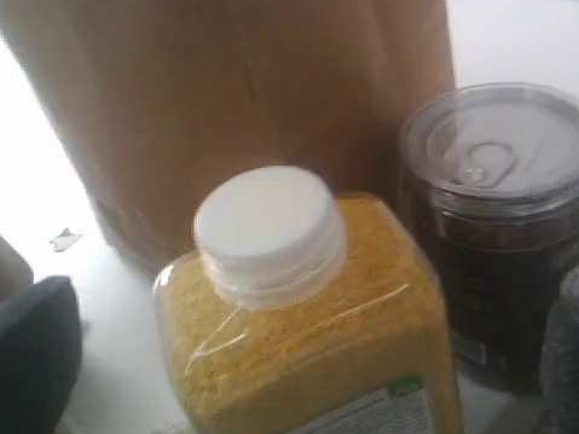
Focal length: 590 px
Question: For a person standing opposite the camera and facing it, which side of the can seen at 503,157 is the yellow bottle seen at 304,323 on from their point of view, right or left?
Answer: right

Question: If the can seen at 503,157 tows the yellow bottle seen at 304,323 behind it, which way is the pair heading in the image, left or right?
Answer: right

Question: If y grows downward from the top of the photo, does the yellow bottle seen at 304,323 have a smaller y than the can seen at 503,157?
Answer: no

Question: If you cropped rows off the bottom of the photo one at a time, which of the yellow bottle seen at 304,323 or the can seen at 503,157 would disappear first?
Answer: the yellow bottle

